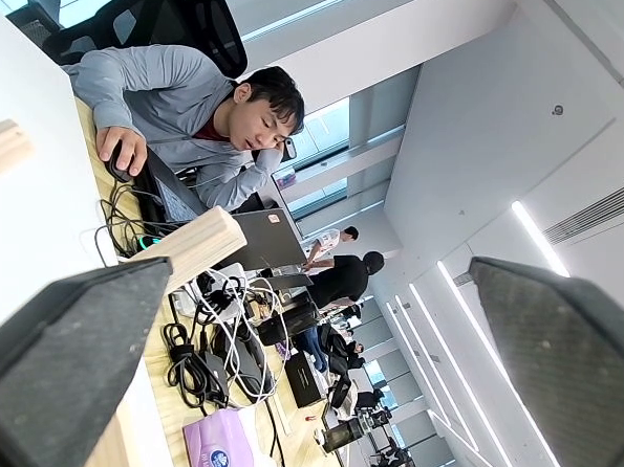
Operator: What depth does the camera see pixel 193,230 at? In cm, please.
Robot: 19.4 centimetres.
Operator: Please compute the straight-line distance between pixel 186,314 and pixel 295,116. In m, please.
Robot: 0.627 metres.
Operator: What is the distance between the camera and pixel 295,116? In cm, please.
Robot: 94.2 centimetres.
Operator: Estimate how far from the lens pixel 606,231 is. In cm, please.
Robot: 191.1 centimetres.
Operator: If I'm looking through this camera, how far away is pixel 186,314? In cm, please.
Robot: 60.9 centimetres.
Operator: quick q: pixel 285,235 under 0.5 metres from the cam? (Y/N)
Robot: N.
